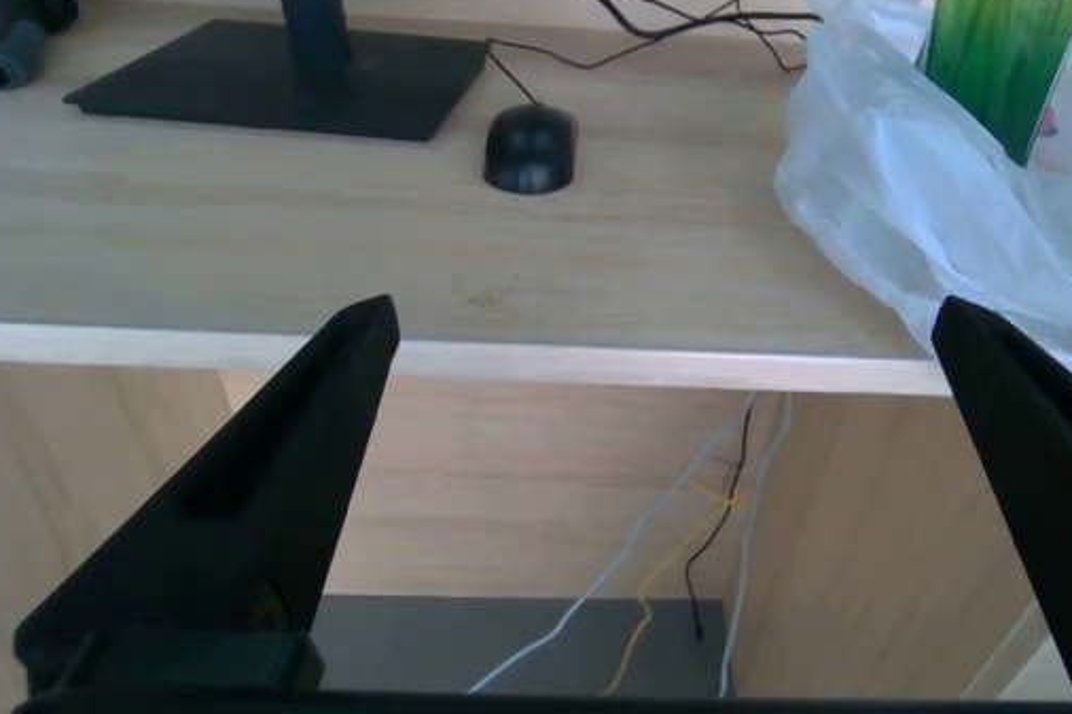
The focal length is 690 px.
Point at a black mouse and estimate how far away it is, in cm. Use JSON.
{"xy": [532, 132], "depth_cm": 38.1}
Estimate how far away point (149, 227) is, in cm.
32.2
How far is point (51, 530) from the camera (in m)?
0.624
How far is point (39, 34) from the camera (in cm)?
46.4
